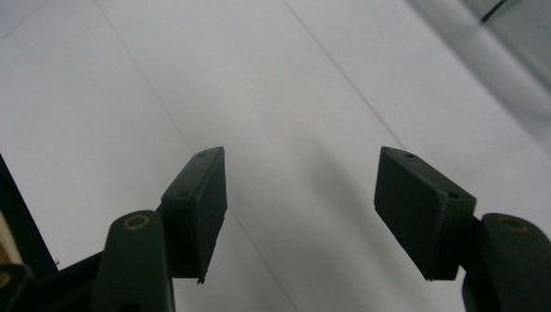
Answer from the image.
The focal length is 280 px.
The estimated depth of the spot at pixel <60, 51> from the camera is 18.3 centimetres.
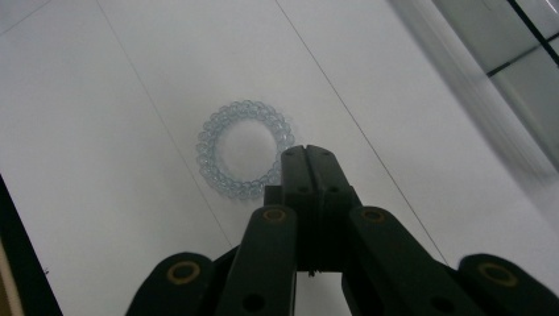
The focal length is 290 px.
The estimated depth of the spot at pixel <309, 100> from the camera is 15.7 centimetres.
